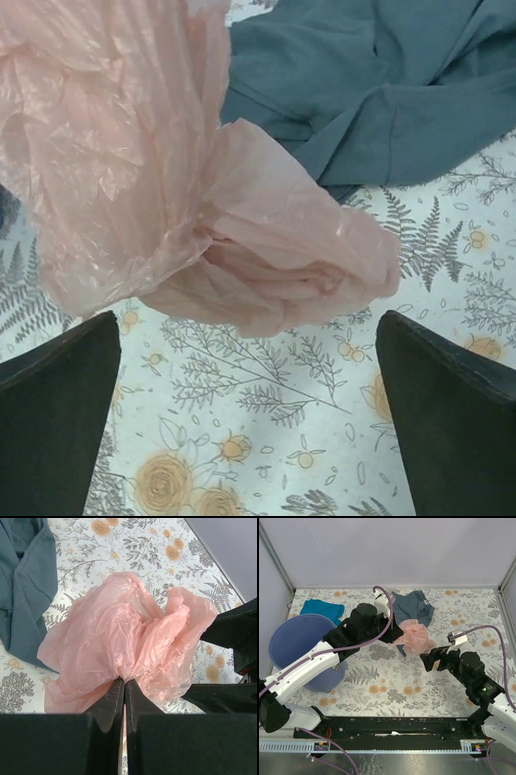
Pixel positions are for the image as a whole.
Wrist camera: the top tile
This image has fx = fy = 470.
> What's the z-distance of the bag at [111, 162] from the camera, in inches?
Around 4.7 in.
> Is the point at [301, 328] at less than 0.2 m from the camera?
No.
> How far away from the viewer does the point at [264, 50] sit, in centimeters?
Roughly 39.7 cm.
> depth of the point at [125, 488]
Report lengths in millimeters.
312 mm.
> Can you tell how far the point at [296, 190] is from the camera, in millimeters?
It's 143 mm away.
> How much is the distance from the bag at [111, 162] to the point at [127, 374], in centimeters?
Roughly 26.5 cm in a straight line.
